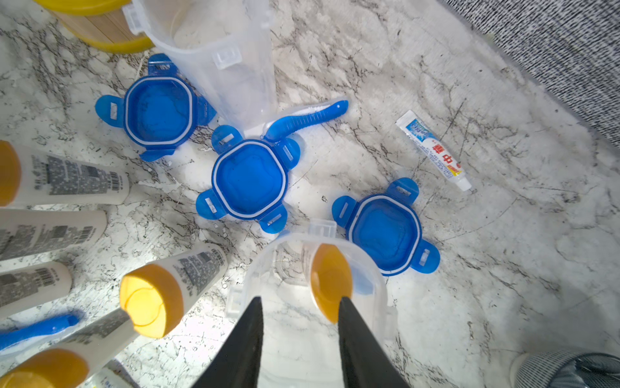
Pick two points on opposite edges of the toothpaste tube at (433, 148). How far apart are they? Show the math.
Real size ≈ 12.0 cm
Opposite edges: (402, 115), (470, 188)
Size in pixels = sqrt((470 - 402)^2 + (188 - 115)^2) = 100 px
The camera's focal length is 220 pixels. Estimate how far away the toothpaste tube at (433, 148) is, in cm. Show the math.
Distance = focal length * real size / size in pixels = 220 * 12.0 / 100 = 26.4 cm
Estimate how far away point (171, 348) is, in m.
0.24
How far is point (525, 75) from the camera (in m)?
0.27
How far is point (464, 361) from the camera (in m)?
0.25
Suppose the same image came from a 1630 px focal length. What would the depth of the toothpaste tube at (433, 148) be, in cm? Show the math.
Distance = focal length * real size / size in pixels = 1630 * 12.0 / 100 = 195.6 cm
